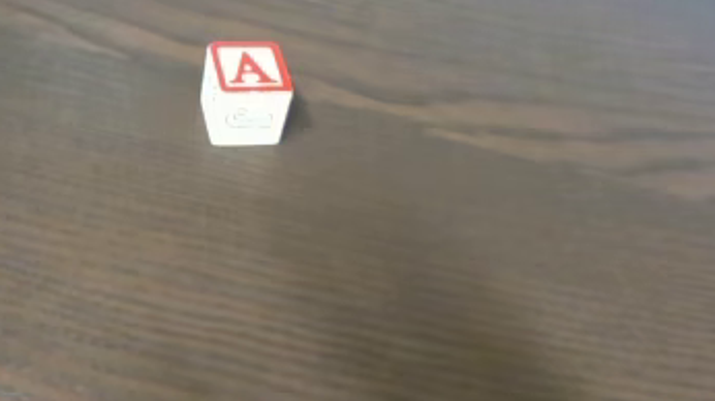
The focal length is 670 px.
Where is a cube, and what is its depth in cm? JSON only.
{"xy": [244, 77], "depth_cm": 25.9}
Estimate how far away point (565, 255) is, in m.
0.28
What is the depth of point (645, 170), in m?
0.32
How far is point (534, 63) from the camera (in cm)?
35.3
